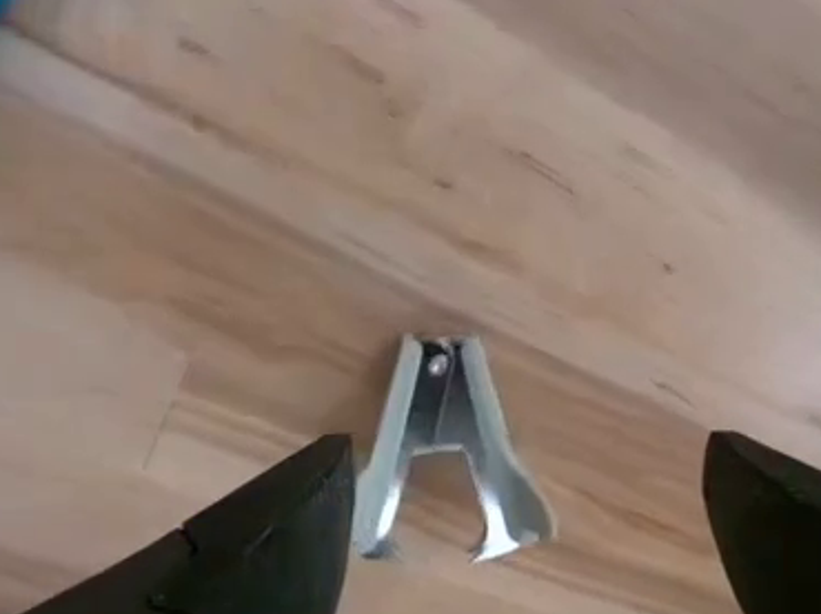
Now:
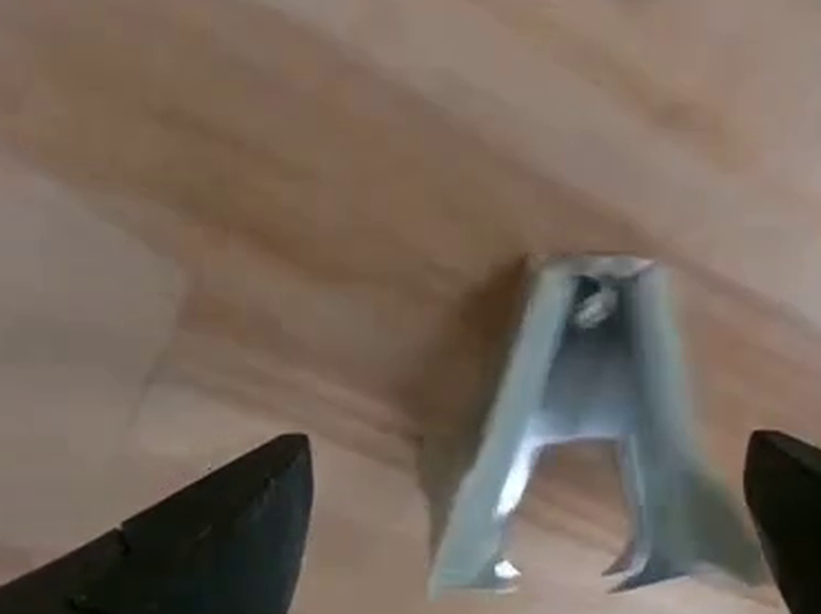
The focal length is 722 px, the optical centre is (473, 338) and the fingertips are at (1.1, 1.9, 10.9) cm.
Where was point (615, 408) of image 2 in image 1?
[456, 430]
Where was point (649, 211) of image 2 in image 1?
[474, 308]
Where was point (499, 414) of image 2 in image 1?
[382, 435]
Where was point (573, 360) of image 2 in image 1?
[427, 398]
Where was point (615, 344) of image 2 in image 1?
[454, 388]
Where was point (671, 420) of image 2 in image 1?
[495, 437]
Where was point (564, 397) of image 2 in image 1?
[422, 423]
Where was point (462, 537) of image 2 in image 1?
[355, 521]
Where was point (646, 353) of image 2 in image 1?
[474, 393]
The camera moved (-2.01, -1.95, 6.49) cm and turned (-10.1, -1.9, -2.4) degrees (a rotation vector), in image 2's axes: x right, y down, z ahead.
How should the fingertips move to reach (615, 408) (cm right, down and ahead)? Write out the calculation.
In image 1: (456, 430)
Lens distortion: small
With the camera's turn undone = (456, 430) rotated by (10.1, 1.9, 2.4) degrees = (479, 302)
Parallax in x = 479 − 615 = -136 px
Pixels from centre = 479 − 473 = 6 px
Depth = (focal length × move right − pixels from centre × move ahead) / parallax = (722 × (-2.01) − 6 × 6.49) / (-136) = (-1451.22 − 38.94) / (-136) = -1490.16 / (-136) = 11.0 cm
Right of the camera = (x − centre x) × depth / focal length = (615 − 473) × 11.0 / 722 = 2.2 cm
Down from the camera = (y − centre y) × depth / focal length = (408 − 338) × 11.0 / 722 = 1.1 cm
Offset = (right, down, depth) − fingertips = (2.2, 1.1, 11.0) − (1.1, 1.9, 10.9) = (1.1, -0.8, 0.1) cm
Is that point where the fingertips would close? yes
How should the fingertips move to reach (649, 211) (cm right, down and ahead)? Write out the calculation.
In image 1: (474, 308)
Lens distortion: small
With the camera's turn undone = (474, 308) rotated by (10.1, 1.9, 2.4) degrees = (502, 179)
Parallax in x = 502 − 649 = -147 px
Pixels from centre = 502 − 473 = 29 px
Depth = (focal length × move right − pixels from centre × move ahead) / parallax = (722 × (-2.01) − 29 × 6.49) / (-147) = (-1451.22 − 188.21) / (-147) = -1639.43 / (-147) = 11.2 cm
Right of the camera = (x − centre x) × depth / focal length = (649 − 473) × 11.2 / 722 = 2.7 cm
Down from the camera = (y − centre y) × depth / focal length = (211 − 338) × 11.2 / 722 = -2.0 cm
Offset = (right, down, depth) − fingertips = (2.7, -2.0, 11.2) − (1.1, 1.9, 10.9) = (1.6, -3.9, 0.3) cm
Is that point where the fingertips would close? no
